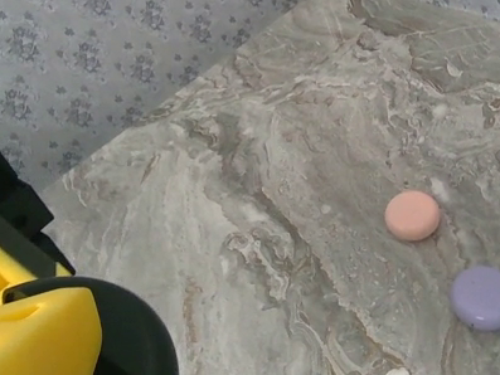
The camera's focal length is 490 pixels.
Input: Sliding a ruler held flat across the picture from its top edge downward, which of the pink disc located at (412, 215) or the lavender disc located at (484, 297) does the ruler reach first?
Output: the pink disc
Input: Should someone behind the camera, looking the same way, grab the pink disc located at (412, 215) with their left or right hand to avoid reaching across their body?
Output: right
